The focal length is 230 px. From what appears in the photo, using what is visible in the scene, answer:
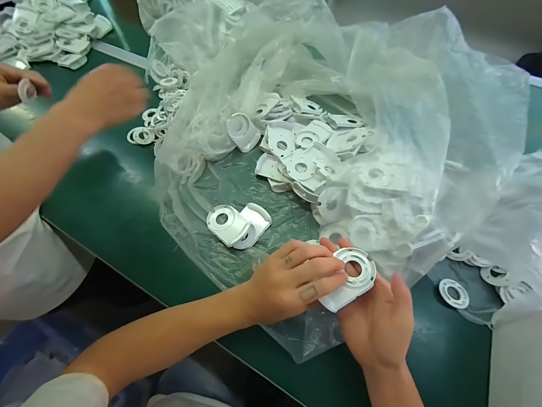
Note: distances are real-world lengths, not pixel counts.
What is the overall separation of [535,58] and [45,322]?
250.4 cm

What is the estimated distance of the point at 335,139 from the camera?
1.676 ft

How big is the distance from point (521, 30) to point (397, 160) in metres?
2.151

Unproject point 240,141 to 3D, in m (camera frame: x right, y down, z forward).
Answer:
(-0.066, -0.135, 0.500)

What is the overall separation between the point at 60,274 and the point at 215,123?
1.465ft

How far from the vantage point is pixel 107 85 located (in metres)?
0.340

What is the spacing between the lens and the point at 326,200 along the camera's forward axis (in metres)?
0.379

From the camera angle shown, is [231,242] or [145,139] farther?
[145,139]

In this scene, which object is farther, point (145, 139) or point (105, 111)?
point (145, 139)

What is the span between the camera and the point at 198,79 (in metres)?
0.518

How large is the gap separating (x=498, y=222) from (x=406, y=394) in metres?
0.280

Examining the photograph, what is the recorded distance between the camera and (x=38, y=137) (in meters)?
0.271

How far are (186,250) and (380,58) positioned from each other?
59.9 centimetres

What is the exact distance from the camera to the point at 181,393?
0.439 metres

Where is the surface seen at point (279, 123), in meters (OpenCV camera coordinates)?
(0.019, -0.172, 0.499)

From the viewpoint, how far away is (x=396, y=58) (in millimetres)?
527

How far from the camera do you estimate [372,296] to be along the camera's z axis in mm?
291

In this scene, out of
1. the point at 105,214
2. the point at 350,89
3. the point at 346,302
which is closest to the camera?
the point at 346,302

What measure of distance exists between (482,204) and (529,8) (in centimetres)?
212.2

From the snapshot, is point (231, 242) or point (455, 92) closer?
point (231, 242)

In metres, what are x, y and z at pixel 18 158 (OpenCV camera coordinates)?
(-0.277, -0.050, 0.254)

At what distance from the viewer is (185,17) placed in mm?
569

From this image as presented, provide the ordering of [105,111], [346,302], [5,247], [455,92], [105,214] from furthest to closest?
[105,214] > [455,92] > [5,247] > [105,111] > [346,302]
